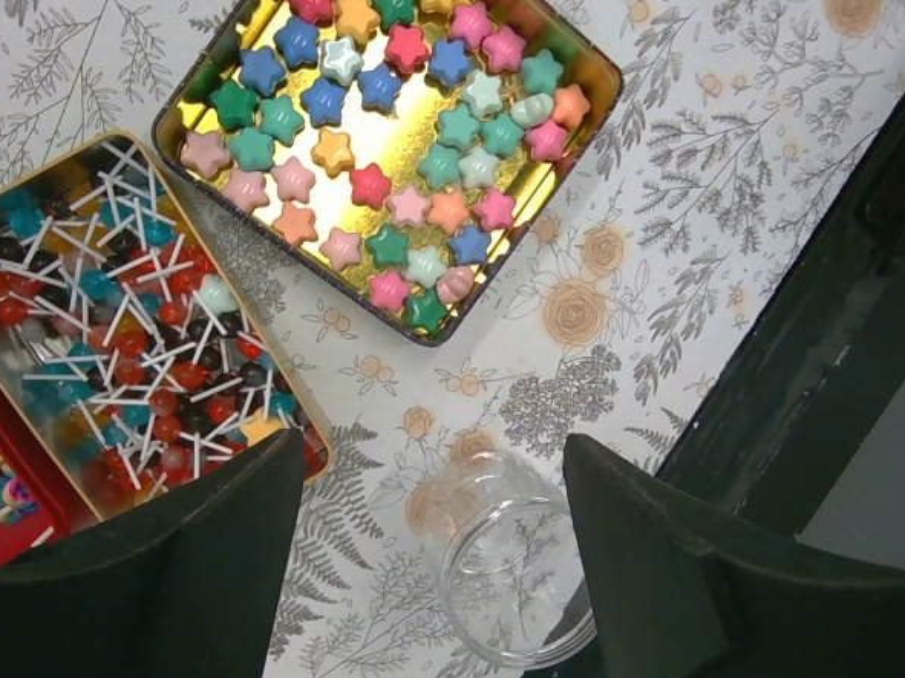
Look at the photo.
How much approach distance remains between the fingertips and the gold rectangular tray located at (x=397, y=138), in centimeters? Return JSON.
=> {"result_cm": 23}
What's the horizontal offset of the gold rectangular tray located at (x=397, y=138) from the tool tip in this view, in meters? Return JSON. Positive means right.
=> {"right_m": -0.02}
